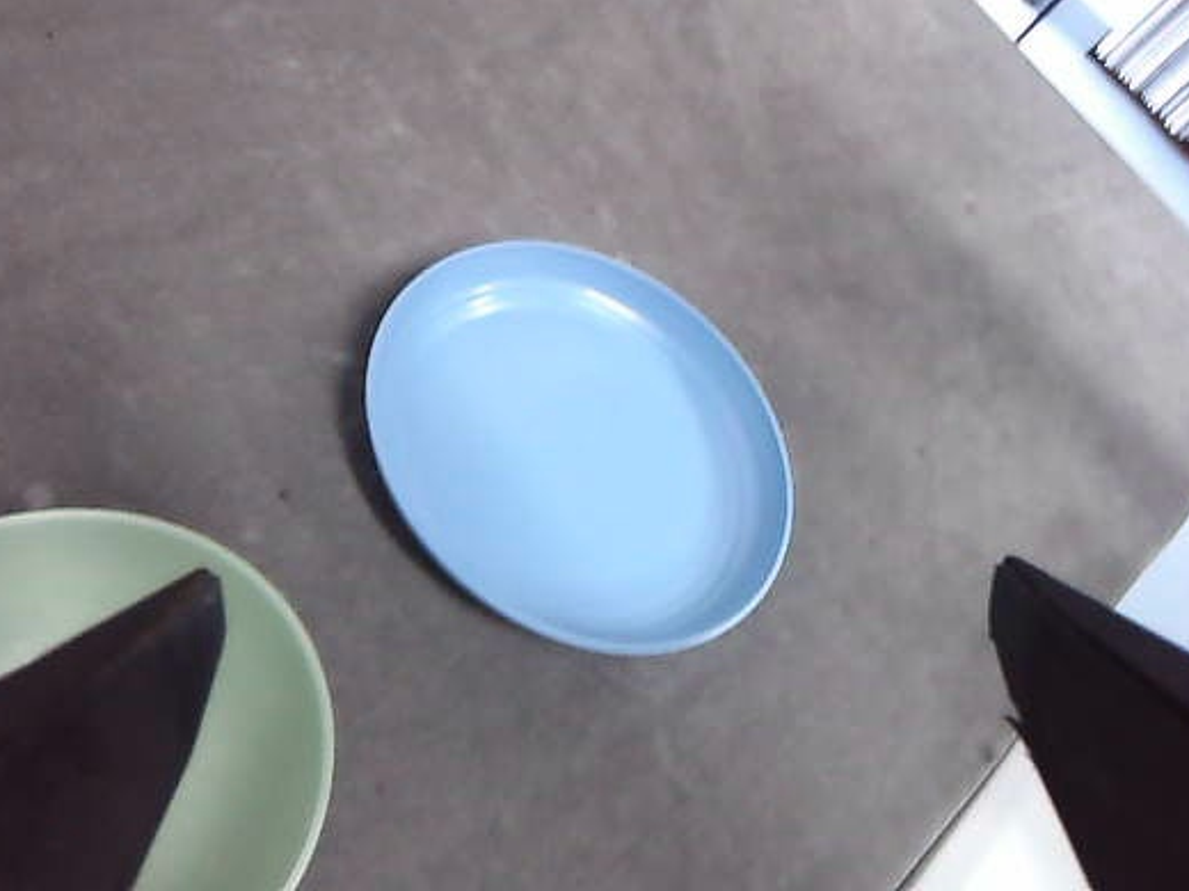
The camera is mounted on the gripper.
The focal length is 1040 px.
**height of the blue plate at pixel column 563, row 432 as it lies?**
~0.8 inches.

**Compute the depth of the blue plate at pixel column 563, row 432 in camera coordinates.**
~18.1 inches.

